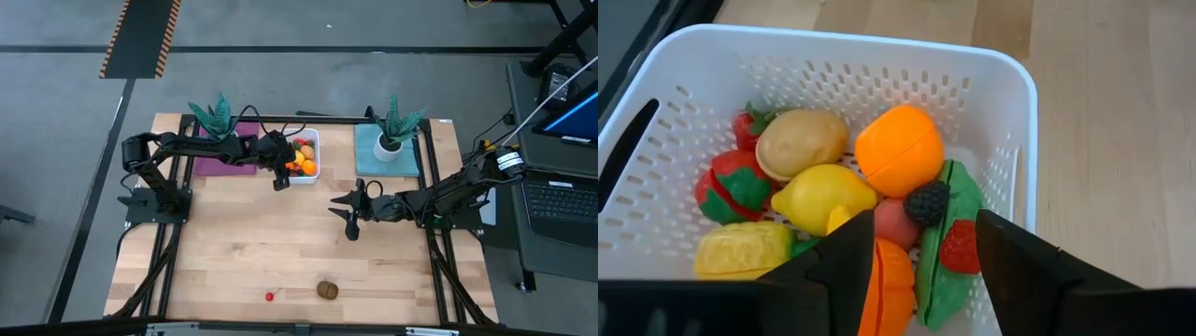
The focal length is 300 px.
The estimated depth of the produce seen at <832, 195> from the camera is sixteen centimetres.
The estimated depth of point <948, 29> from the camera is twenty-six centimetres.
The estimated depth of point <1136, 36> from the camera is twenty-four centimetres.
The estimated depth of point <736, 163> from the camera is eighteen centimetres.
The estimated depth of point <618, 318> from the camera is four centimetres.
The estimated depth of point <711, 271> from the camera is fifteen centimetres.
